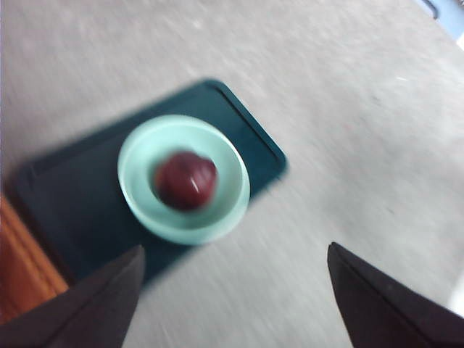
<question>Could you say whether the red apple seen at <185, 177> or the bowl seen at <163, 135> is closer to the end effector tips?
(A) the red apple
(B) the bowl</question>
<answer>A</answer>
